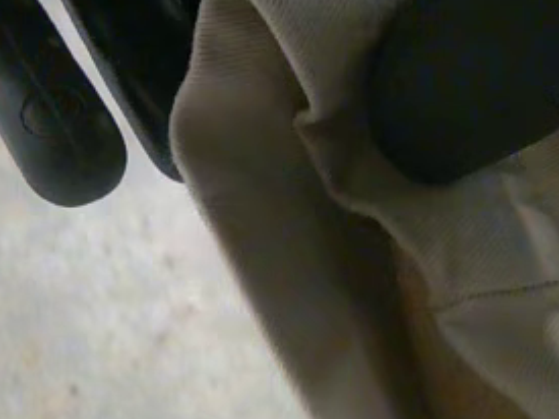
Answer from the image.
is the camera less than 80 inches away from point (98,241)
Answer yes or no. yes
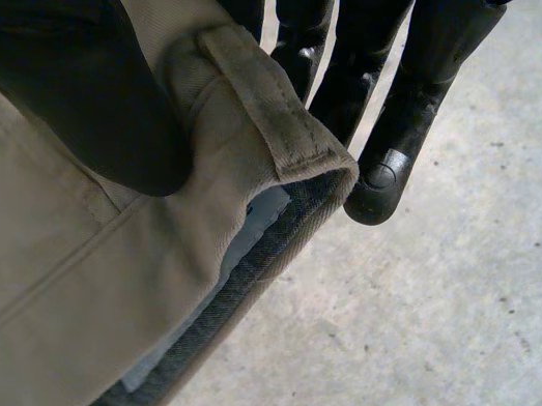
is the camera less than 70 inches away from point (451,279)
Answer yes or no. yes
